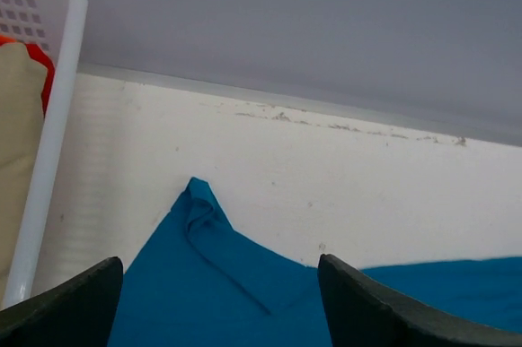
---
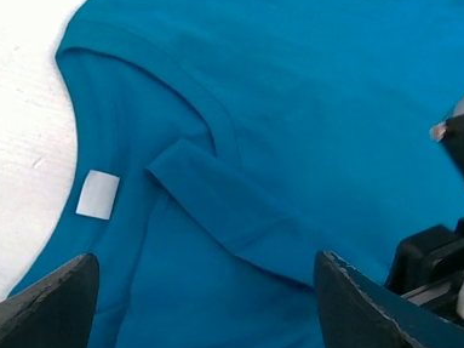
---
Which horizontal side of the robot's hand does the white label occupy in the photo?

left

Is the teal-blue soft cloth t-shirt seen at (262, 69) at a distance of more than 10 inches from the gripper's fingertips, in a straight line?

no

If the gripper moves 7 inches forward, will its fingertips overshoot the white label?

yes

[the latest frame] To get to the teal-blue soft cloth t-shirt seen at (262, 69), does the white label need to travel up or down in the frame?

up

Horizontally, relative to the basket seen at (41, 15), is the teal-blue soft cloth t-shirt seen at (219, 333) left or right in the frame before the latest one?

right

